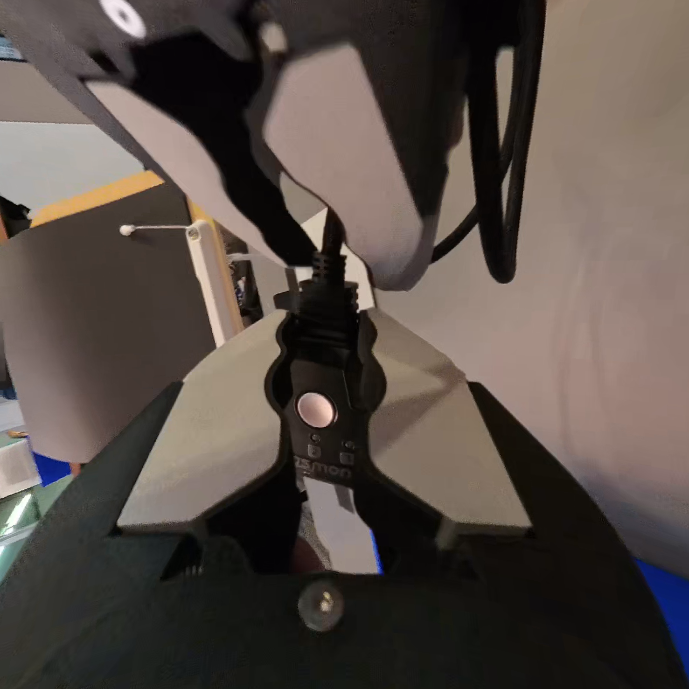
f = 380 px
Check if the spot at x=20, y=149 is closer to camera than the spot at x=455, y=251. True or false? false
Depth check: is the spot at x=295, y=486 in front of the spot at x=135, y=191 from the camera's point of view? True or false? true
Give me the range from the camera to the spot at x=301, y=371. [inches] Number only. 5.1
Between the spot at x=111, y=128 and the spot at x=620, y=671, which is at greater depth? spot at x=111, y=128
